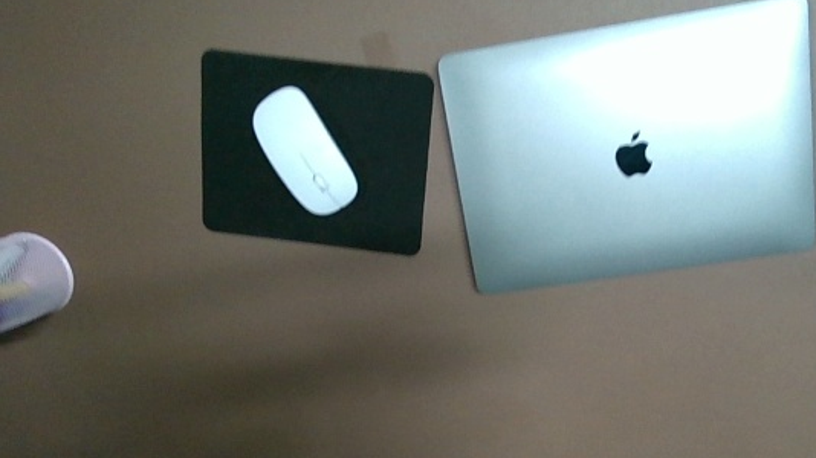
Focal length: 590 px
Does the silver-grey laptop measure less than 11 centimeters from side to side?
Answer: no
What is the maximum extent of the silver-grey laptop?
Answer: about 30.1 centimeters
